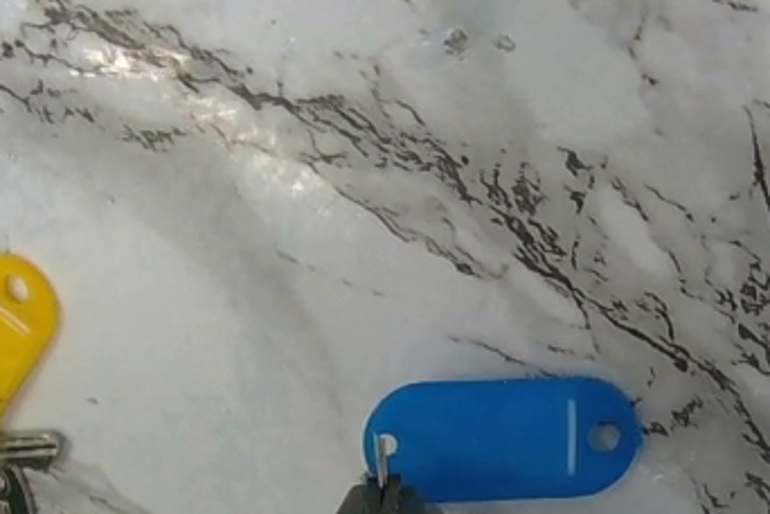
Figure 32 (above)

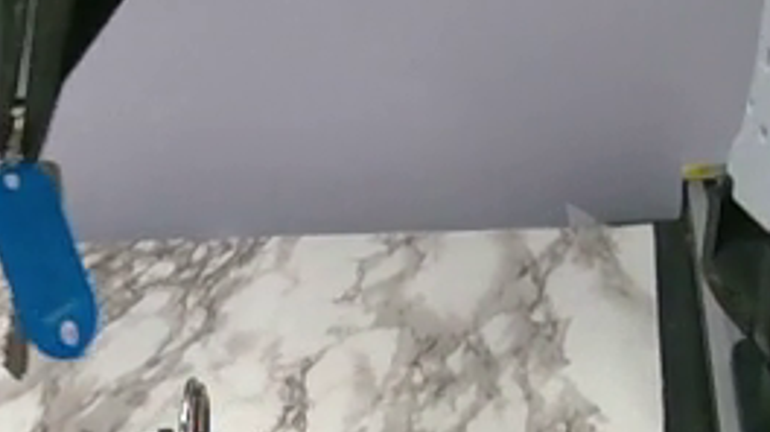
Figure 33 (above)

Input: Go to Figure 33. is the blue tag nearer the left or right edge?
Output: left
